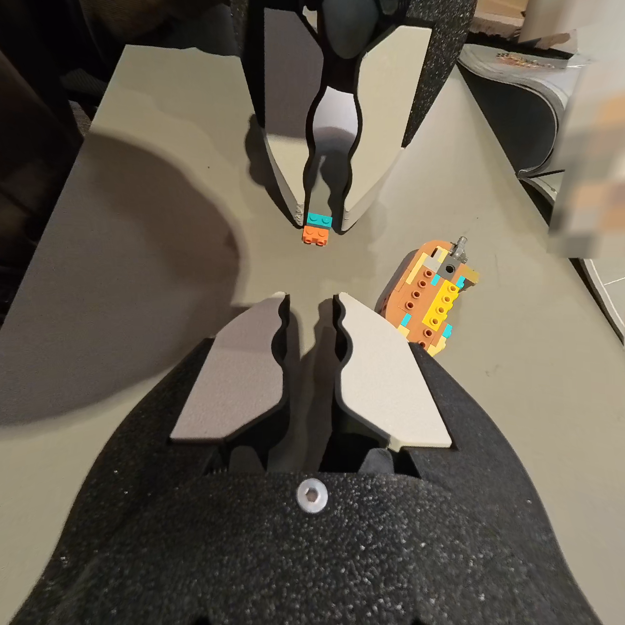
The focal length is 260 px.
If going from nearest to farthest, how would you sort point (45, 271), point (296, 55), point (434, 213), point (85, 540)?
point (85, 540), point (296, 55), point (45, 271), point (434, 213)

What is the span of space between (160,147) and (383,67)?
0.512 ft

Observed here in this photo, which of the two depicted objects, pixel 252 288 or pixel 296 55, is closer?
pixel 296 55

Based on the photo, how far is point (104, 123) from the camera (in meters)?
0.186

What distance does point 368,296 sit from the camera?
168 mm

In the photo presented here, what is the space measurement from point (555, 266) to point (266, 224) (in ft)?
0.674

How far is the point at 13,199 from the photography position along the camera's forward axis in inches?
6.20

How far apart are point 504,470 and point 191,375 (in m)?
0.084

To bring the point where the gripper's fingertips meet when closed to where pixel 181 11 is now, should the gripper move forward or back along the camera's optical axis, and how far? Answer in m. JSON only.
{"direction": "forward", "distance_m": 0.050}

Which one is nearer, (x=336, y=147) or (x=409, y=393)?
(x=409, y=393)

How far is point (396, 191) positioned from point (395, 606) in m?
0.209

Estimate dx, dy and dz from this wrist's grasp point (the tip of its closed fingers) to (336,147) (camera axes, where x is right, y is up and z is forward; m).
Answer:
(0.019, 0.117, 0.055)

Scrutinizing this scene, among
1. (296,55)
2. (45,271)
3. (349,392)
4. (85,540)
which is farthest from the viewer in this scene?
(45,271)

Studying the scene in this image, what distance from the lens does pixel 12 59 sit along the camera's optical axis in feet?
0.533

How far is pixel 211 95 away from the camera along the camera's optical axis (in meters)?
0.202

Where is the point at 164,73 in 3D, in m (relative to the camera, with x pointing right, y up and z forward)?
(-0.115, 0.186, 0.204)

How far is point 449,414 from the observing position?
0.231ft

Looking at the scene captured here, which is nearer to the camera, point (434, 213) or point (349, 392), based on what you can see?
point (349, 392)

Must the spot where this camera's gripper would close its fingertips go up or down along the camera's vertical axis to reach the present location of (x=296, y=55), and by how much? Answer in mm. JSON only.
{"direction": "up", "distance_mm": 103}

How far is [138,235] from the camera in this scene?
165 mm

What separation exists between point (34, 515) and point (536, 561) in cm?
19.1

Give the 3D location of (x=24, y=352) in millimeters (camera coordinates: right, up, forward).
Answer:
(-154, -21, 140)

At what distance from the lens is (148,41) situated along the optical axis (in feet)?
0.694

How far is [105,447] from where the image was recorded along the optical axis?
0.060 m

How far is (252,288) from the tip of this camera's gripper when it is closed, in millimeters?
41

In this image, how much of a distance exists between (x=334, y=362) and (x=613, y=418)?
0.173m

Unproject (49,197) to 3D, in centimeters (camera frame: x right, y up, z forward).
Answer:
(-17.7, 7.7, 17.6)
